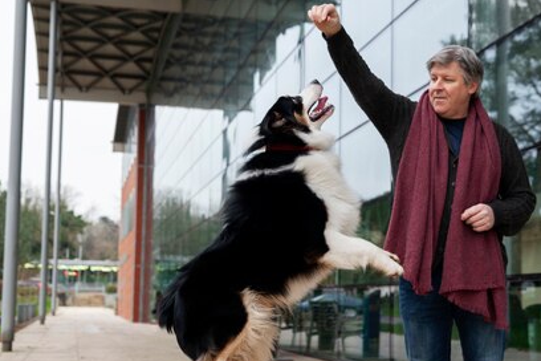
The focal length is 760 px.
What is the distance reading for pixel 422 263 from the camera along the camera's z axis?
314 cm

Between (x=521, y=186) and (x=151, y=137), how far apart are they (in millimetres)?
37083

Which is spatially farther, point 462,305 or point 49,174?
point 49,174

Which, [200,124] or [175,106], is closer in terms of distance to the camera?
[200,124]

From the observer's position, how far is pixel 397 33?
1146 cm

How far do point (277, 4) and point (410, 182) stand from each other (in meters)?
14.1

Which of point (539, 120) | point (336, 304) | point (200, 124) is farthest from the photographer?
point (200, 124)

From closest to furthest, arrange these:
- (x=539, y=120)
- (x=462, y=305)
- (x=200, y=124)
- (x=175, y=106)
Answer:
(x=462, y=305), (x=539, y=120), (x=200, y=124), (x=175, y=106)

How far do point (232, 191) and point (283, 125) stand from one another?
1.18 ft

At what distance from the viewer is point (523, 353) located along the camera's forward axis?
7.86 metres

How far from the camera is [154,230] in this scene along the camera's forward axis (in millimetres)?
38299

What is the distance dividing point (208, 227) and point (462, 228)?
19937 mm

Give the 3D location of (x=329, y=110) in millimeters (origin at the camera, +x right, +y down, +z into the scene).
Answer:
(262, -308, 3374)

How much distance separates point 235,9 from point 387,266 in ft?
59.5

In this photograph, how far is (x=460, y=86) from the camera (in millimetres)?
3283

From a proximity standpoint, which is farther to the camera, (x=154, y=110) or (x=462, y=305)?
(x=154, y=110)

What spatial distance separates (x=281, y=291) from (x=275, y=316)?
0.38 feet

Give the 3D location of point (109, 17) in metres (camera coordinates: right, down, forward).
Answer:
(-6.06, -6.12, 29.55)

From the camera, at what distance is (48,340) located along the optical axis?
65.5 ft

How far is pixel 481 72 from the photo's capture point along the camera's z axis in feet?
11.0

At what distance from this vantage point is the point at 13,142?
15.2m

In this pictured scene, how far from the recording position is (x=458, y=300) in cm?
307

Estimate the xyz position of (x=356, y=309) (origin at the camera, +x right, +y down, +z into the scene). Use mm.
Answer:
(1407, 2131, 12411)
